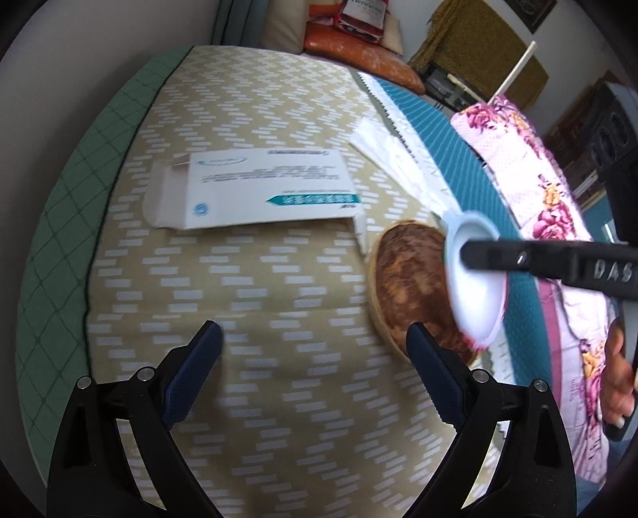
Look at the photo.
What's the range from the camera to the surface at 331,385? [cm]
12.2 centimetres.
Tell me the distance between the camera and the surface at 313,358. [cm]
12.5 centimetres.
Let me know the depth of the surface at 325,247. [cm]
15.9 centimetres.
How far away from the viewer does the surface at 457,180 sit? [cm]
28.3 centimetres.
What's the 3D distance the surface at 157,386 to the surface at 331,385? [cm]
9.1 centimetres.
